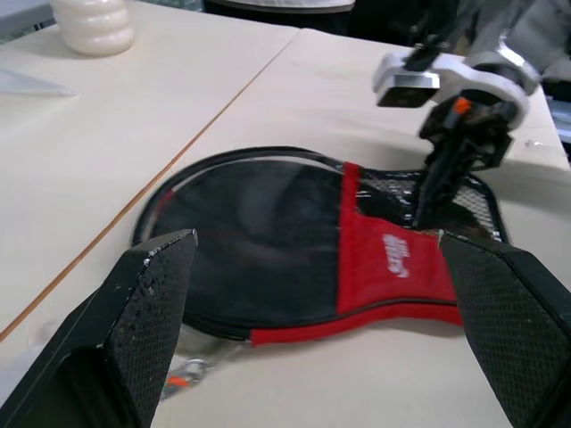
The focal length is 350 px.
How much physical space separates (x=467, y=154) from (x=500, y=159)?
2.7cm

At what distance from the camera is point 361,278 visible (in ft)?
0.757

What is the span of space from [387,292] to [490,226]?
11.6cm

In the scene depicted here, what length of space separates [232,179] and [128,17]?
1.284 ft

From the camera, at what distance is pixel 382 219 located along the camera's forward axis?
0.271m

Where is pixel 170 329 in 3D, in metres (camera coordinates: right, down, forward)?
(-0.026, 0.026, 0.079)

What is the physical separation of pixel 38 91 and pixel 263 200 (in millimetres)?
331

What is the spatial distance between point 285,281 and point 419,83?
0.170 metres

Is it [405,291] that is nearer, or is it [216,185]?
[405,291]

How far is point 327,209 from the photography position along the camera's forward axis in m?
0.278

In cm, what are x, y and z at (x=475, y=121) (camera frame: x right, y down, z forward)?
(13.9, -7.0, 25.5)

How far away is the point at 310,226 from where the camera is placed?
0.874 ft

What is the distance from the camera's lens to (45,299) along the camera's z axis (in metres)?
0.231

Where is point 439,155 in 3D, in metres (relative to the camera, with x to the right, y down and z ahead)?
(0.121, -0.049, 0.276)

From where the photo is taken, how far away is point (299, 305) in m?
0.219

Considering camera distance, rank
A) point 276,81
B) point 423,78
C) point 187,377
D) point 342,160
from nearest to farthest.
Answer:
point 187,377 → point 423,78 → point 342,160 → point 276,81

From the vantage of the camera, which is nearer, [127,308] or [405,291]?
[127,308]

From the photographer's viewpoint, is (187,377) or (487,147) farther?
(487,147)

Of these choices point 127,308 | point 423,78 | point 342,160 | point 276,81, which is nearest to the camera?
point 127,308

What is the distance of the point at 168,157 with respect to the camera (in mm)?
341

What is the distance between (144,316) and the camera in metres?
0.067

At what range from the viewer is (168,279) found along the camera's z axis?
0.079m

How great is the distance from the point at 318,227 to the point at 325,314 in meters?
0.072
